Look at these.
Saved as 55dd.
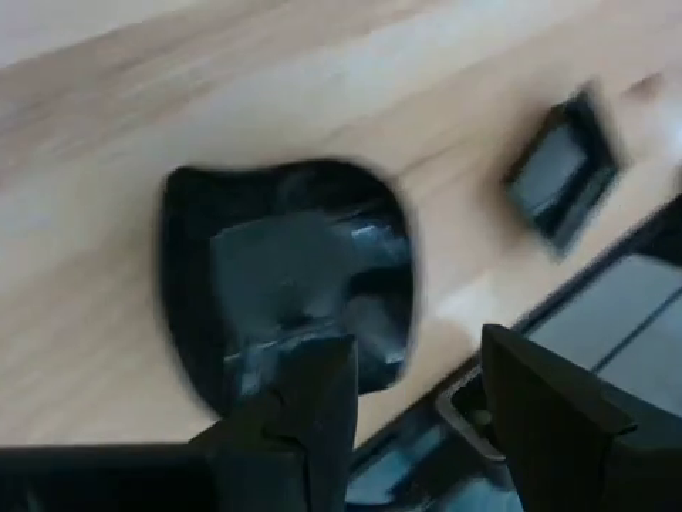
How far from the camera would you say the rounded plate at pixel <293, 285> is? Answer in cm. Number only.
13.5
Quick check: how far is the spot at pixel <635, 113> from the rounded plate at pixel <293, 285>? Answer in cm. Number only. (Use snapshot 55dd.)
21.7
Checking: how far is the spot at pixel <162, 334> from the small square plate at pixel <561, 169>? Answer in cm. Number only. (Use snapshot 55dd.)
17.9
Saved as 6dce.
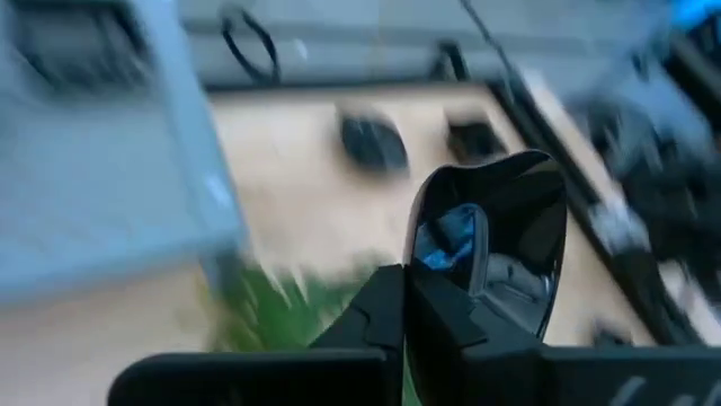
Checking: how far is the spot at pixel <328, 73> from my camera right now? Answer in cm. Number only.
48.8
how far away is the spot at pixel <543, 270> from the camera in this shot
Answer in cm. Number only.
14.1
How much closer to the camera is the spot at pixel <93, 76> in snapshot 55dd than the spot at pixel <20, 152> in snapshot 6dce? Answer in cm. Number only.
5.0
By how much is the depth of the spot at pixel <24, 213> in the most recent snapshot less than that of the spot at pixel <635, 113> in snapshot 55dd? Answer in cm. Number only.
8.0
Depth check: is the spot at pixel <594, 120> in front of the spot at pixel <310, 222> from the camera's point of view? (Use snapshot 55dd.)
no
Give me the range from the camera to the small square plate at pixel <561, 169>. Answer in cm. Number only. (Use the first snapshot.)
20.5
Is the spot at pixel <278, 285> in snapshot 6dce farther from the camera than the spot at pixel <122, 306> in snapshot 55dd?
yes
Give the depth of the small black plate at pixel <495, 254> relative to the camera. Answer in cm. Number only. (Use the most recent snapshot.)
13.3
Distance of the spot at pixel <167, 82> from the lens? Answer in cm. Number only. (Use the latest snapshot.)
21.6
